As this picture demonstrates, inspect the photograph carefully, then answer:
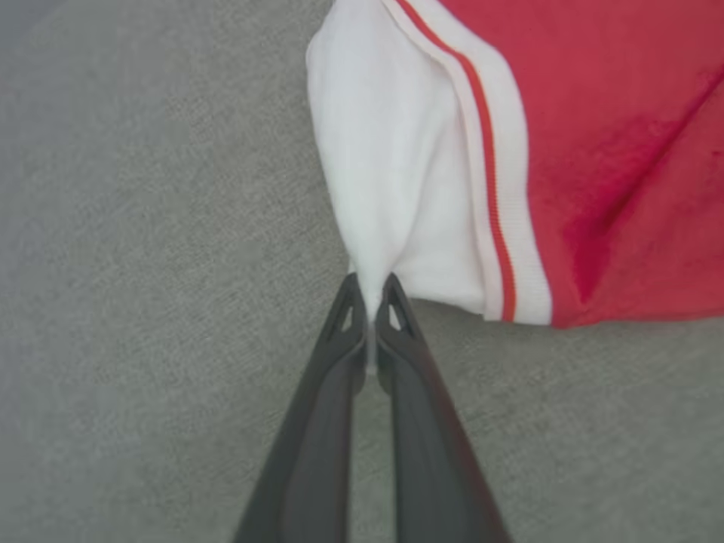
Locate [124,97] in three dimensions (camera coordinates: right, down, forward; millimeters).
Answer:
(-119, -87, 177)

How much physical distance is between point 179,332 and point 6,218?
5.08 inches

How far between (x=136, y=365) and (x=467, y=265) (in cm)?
14.6

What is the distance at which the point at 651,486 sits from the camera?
125 millimetres

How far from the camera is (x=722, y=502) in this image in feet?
0.401

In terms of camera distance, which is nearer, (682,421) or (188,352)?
(682,421)

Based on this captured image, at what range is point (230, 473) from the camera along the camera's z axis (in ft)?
0.484

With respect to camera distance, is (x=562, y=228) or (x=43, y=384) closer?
(x=562, y=228)

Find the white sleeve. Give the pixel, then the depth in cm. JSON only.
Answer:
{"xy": [397, 173], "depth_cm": 12.2}

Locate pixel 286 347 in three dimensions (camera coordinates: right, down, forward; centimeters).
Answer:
(-3.0, 3.0, 14.6)

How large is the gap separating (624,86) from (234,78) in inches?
6.10

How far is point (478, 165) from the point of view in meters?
0.123

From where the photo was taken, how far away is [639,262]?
0.372 ft

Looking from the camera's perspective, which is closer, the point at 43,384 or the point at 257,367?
the point at 257,367

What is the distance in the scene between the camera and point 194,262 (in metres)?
0.157

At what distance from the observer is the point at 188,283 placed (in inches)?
6.20

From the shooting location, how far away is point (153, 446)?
15.5cm

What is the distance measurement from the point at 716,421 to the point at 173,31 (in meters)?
0.282
